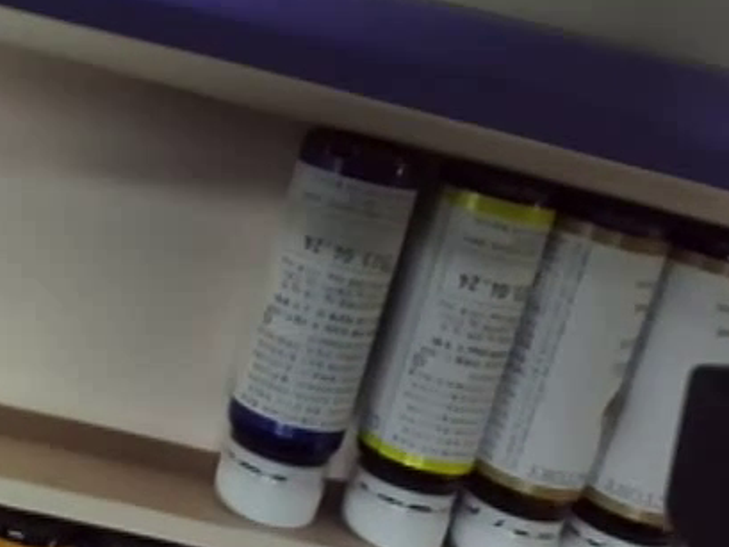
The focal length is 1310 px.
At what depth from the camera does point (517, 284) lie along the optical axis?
0.263 metres

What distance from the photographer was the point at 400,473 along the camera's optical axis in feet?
0.888

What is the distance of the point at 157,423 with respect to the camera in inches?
10.86

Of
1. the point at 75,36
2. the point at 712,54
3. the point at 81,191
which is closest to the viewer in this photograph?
the point at 75,36

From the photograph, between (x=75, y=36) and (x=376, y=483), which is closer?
(x=75, y=36)

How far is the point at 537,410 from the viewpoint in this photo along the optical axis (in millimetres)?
273

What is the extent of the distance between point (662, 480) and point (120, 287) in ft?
0.380

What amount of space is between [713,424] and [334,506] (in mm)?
131

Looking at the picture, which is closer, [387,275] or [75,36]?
[75,36]

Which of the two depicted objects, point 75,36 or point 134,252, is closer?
point 75,36

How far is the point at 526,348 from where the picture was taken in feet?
0.891

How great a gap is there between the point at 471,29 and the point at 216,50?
0.172 feet

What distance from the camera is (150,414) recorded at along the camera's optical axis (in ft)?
0.902

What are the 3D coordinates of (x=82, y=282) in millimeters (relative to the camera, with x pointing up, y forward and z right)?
(-2, 264, -58)

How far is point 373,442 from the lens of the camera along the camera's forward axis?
272 millimetres

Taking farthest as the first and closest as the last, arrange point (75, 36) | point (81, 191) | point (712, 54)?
point (712, 54), point (81, 191), point (75, 36)

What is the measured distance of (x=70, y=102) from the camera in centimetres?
25.4

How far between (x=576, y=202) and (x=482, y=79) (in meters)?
0.032

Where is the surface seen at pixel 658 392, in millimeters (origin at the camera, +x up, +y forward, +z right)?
(-24, 278, 56)

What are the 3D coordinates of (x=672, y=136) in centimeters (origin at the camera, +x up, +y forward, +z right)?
(2.9, 29.2, 6.2)

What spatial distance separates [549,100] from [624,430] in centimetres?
6.9

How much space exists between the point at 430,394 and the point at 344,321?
0.024 metres

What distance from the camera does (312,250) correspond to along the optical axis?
0.253 metres
